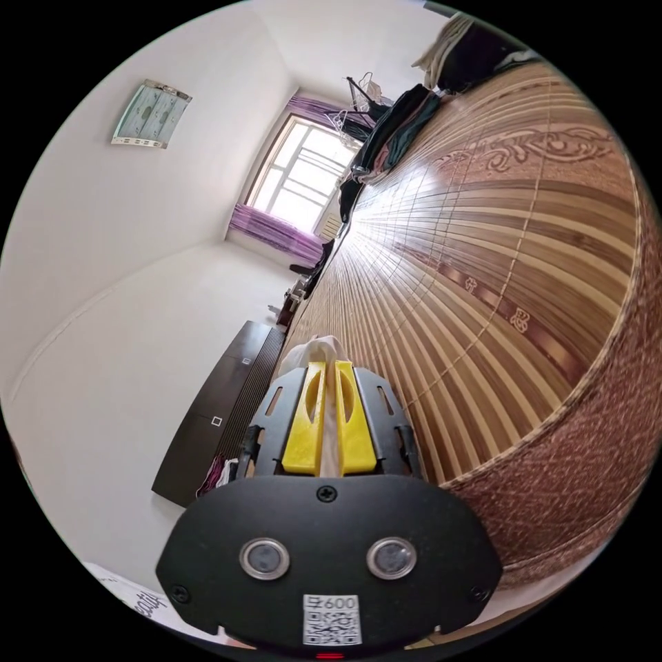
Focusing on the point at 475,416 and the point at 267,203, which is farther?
the point at 267,203

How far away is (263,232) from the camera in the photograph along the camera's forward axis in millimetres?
3865

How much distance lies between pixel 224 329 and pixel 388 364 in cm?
264.0

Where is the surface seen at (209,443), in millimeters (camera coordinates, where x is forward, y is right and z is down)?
(1316, -1026, 871)

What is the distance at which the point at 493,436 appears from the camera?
0.208ft

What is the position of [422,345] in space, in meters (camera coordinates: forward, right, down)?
(0.144, 0.072, 0.004)

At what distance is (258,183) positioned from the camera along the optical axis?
11.060 feet

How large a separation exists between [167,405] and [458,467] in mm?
2131

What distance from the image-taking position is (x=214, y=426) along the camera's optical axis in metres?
1.447

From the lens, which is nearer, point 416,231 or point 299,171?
point 416,231

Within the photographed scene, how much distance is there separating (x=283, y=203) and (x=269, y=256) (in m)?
1.311

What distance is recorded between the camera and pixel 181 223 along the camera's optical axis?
2.316m

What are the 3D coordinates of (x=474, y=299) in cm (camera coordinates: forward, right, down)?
(10.4, 9.3, -2.6)

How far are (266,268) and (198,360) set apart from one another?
9.277 feet

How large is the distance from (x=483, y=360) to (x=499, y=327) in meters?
0.020

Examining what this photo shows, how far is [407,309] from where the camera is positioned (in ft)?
0.609

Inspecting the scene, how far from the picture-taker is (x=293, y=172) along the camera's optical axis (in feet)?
10.960

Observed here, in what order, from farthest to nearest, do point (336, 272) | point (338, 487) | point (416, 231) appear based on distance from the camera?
point (336, 272) → point (416, 231) → point (338, 487)

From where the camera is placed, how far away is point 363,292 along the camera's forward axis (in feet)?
1.135

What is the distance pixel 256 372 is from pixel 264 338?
0.604 meters

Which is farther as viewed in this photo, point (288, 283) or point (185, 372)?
point (288, 283)

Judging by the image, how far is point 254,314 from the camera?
2.846 meters

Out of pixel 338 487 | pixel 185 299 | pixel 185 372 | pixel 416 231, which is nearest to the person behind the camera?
pixel 338 487
